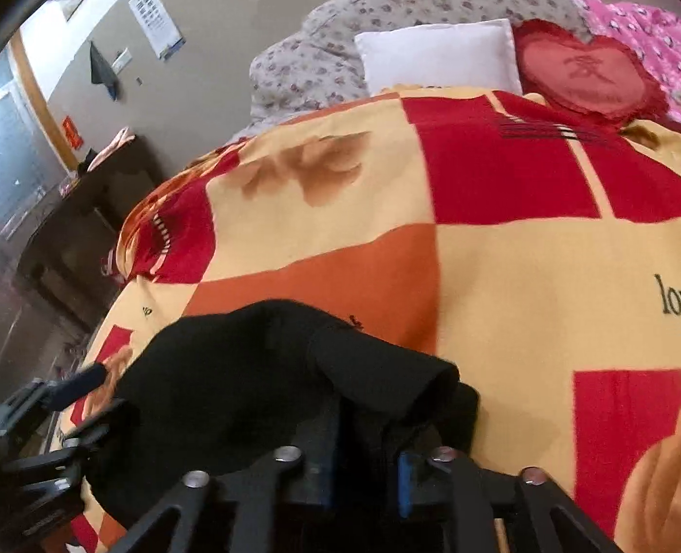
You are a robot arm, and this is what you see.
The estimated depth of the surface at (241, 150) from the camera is 43.3cm.
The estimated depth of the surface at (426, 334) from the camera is 16.9cm.
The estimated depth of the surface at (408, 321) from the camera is 17.3cm.
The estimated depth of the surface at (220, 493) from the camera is 5.8cm.
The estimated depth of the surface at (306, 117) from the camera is 44.5cm.
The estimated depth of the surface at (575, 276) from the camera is 14.3cm.
